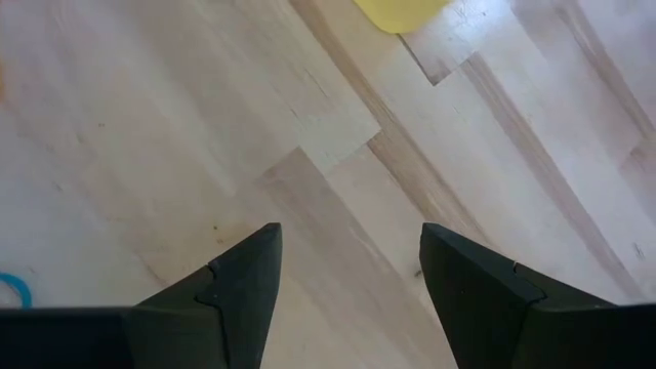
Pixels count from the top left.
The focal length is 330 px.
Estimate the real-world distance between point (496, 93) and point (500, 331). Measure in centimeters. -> 18.3
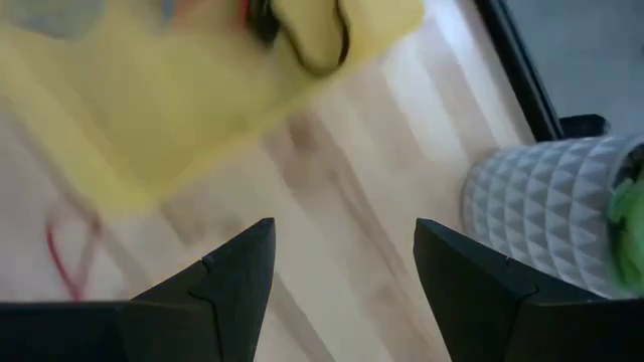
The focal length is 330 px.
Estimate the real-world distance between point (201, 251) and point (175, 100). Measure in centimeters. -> 11.5
